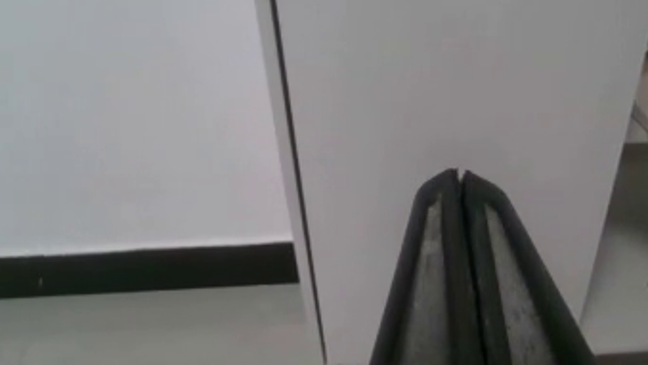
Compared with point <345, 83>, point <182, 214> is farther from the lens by 38.5 cm.
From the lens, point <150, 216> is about 76.8 cm away.
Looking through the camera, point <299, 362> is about 71.9 cm away.
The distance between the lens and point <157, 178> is 73.6 cm.
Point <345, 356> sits 52.9 cm from the camera.
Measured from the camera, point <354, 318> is 50.1 cm away.
